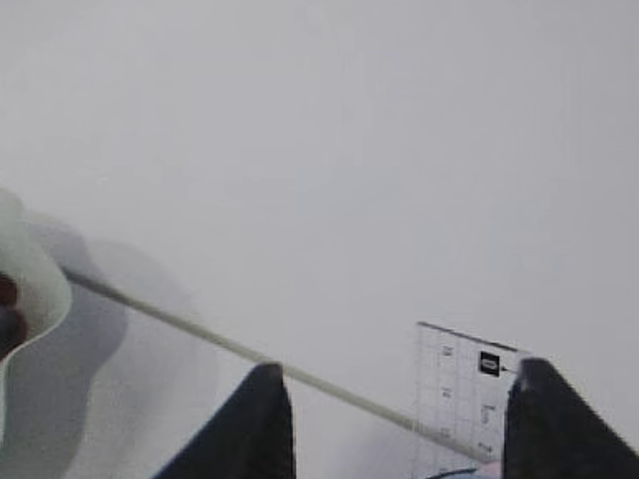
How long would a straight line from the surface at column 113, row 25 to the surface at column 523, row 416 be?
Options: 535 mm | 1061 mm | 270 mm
535 mm
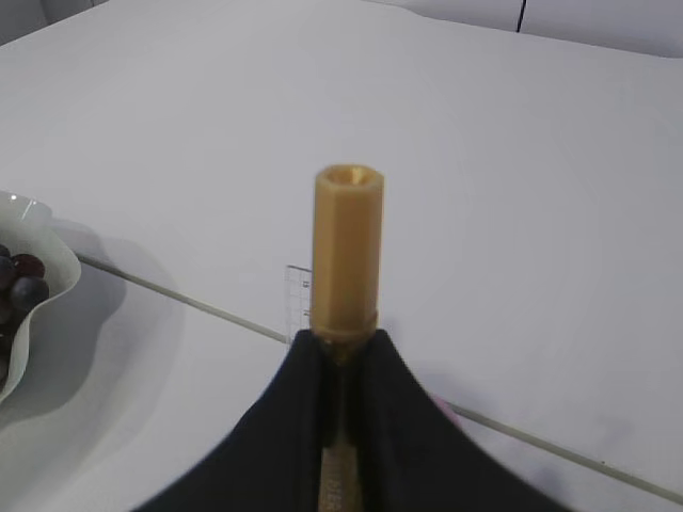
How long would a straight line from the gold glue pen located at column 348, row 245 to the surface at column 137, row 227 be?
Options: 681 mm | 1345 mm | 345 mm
345 mm
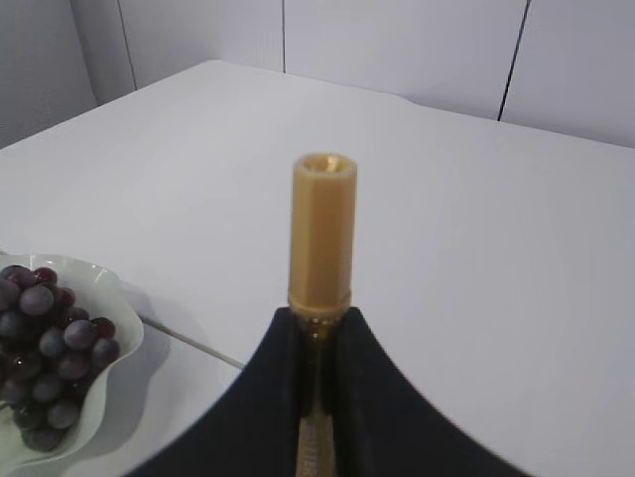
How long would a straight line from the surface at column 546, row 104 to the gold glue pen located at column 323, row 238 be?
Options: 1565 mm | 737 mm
737 mm
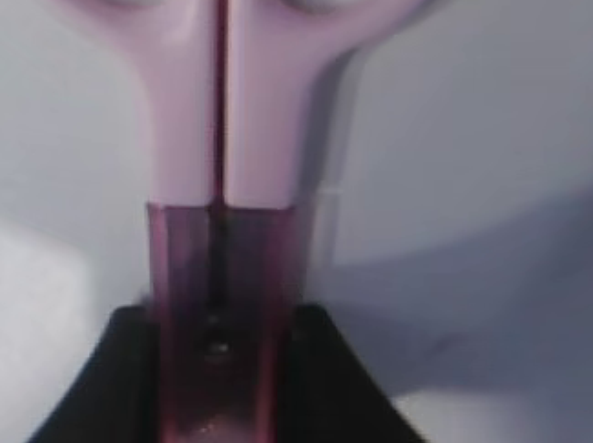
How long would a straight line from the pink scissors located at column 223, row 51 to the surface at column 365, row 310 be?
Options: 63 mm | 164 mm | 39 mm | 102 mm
39 mm
